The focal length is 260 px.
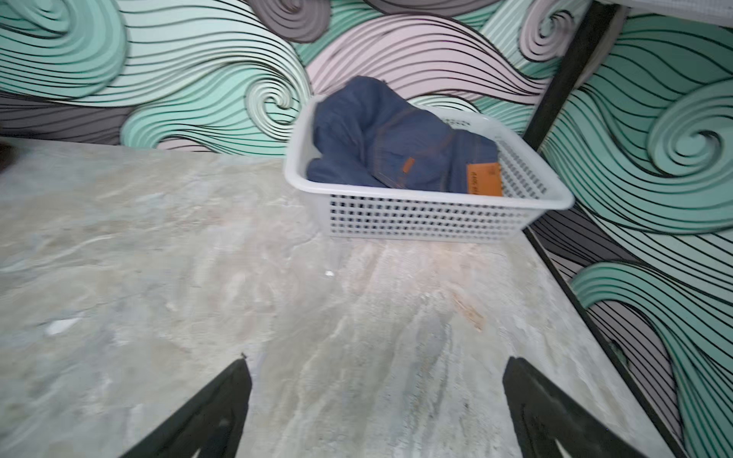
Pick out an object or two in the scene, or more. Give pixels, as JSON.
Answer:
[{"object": "white plastic mesh basket", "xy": [428, 221]}]

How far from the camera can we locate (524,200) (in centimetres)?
29.4

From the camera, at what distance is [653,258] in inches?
12.49

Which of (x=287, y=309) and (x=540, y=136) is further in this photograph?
(x=540, y=136)

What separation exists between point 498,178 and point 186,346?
463 mm

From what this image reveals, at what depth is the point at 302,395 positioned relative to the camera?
0.224 metres

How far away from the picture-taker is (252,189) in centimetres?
41.1

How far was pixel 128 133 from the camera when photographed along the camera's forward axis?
0.456m

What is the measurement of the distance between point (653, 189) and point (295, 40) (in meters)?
0.529

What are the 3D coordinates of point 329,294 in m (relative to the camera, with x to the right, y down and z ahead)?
(-0.054, 0.074, 0.297)

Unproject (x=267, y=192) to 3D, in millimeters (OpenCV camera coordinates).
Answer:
(-173, -50, 410)

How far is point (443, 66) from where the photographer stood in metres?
0.435

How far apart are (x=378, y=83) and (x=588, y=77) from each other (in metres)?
0.335

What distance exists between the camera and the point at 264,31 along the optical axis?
0.388 meters

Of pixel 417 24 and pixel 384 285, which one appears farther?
pixel 417 24

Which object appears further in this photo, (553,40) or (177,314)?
(553,40)

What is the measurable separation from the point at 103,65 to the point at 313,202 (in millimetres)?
419

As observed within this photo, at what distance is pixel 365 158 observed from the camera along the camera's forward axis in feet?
1.233
